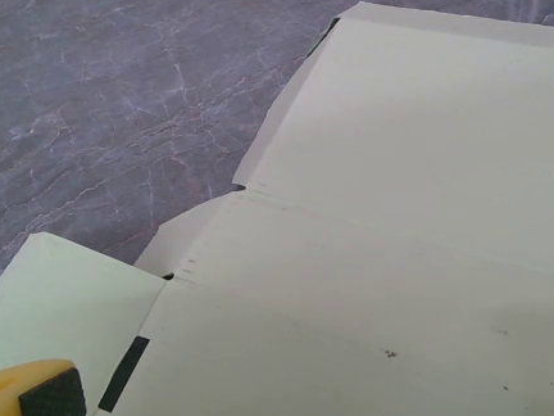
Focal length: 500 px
Check: the pale green blank at (490, 147) nearer than 200mm to camera?

Yes

Work out which of the spot at (300, 209) and the spot at (495, 340) is closer to the camera.

I'd say the spot at (495, 340).

Give me the difference in range between the spot at (454, 46) and the spot at (221, 294), the first being farther.

Close to 51mm.

What depth does the camera see the spot at (249, 209) at?

Its depth is about 166mm.

Camera-to-spot at (478, 120) range?

Roughly 175mm from the viewpoint.

distance camera the spot at (249, 245)

About 157mm from the camera.

